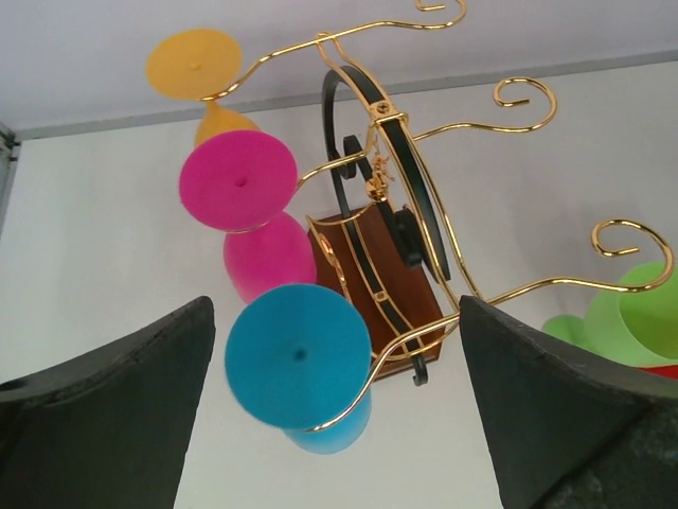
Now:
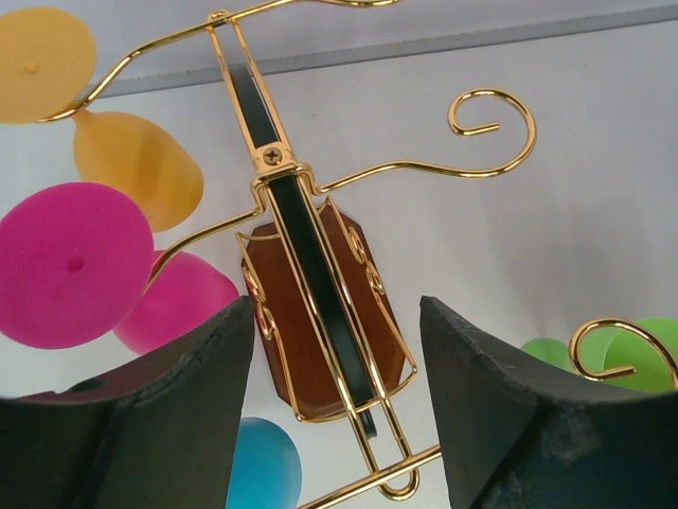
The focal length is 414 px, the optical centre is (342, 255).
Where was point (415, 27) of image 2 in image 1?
[442, 67]
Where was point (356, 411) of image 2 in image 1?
moved
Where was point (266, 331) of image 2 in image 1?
hidden
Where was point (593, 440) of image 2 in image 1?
on the gripper
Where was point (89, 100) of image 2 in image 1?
[232, 88]
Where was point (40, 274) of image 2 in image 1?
[219, 186]
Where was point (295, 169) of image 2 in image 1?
[399, 114]
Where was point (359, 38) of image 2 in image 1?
[396, 76]
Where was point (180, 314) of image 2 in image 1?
[286, 249]
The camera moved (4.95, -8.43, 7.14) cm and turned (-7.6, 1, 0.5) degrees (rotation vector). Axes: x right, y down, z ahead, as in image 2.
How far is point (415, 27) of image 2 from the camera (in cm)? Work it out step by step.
Same point in image 1: (442, 67)
Lens distortion: small
Corrected for the turn = (442, 67) rotated by (7.6, -1, -0.5) degrees = (439, -4)
Shift in y = -4 - 27 = -31 px
Pixels from centre = -4 - 255 = -259 px
Depth = (focal length * move down - pixels from centre * move ahead) / shift = (414 * (-8.43) - (-259) * 7.14) / (-31) = (-3490.02 - (-1849.26)) / (-31) = -1640.76 / (-31) = 52.9 cm
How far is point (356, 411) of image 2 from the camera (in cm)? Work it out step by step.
Same point in image 1: it moved, so can't triangulate
Depth by eye: about 17.5 cm
